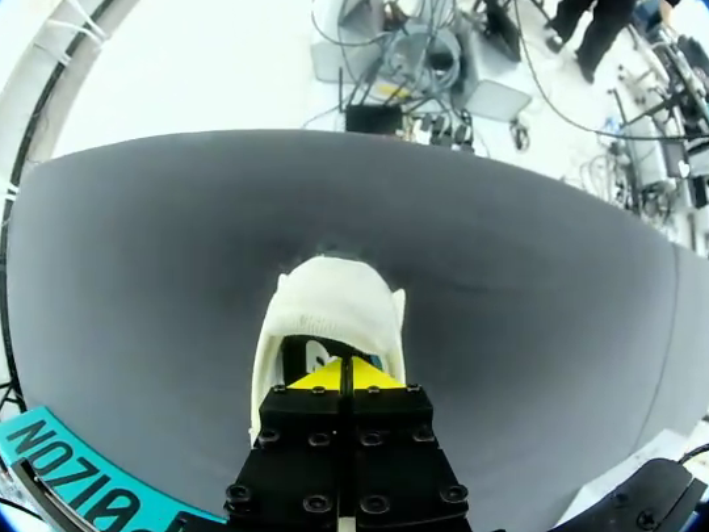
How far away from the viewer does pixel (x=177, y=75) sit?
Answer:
Somewhere near 0.977 metres.
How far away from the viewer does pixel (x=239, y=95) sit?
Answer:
Somewhere near 0.970 metres.
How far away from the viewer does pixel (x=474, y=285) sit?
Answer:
Somewhere near 0.210 metres.
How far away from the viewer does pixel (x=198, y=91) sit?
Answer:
Somewhere near 0.973 metres.
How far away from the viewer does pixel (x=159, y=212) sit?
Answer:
Somewhere near 0.204 metres.
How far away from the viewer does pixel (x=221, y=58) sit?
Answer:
Somewhere near 0.979 metres.
